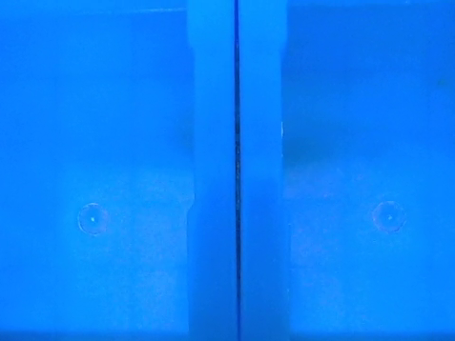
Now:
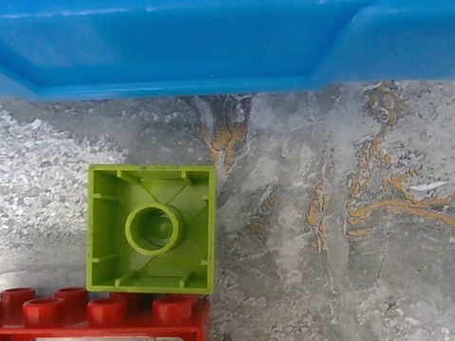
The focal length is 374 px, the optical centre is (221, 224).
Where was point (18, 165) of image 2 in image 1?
out of view
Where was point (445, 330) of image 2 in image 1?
out of view
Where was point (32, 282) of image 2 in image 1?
out of view
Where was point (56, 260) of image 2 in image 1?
out of view
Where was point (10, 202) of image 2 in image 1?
out of view
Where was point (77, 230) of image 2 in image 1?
out of view
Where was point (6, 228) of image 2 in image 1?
out of view
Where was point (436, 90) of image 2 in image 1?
out of view
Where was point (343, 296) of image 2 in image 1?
out of view
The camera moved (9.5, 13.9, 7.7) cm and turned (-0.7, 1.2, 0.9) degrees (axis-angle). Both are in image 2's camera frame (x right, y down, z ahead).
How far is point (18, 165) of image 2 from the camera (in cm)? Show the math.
Same point in image 1: out of view, so can't triangulate
Depth by eye: about 11.6 cm
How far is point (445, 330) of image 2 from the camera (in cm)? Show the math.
Same point in image 1: out of view, so can't triangulate
Depth by eye: about 11.2 cm
